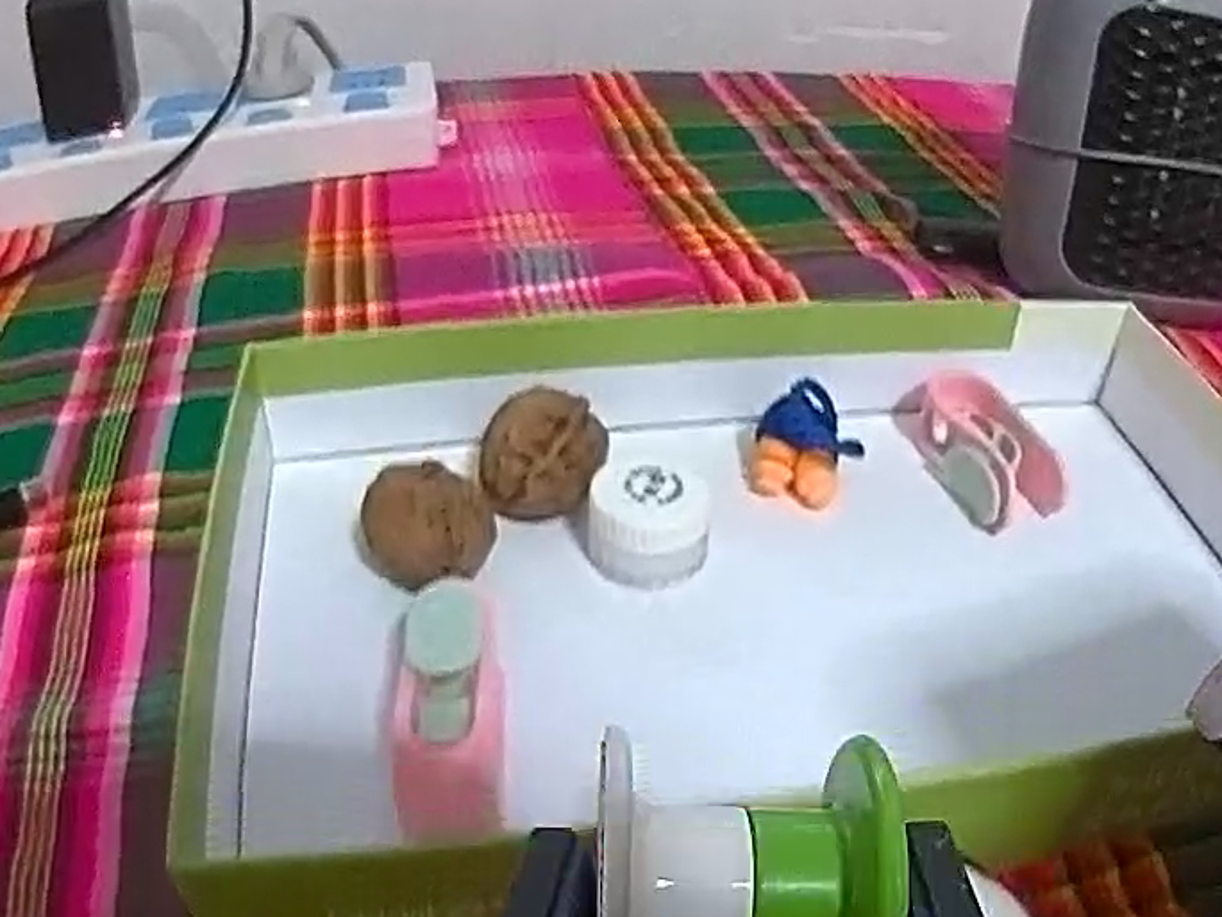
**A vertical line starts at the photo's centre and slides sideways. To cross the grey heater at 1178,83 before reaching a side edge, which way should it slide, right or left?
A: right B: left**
A

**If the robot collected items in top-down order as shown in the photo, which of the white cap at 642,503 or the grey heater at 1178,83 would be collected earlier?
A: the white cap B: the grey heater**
B

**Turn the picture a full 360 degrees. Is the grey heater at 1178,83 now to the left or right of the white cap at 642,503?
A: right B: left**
A

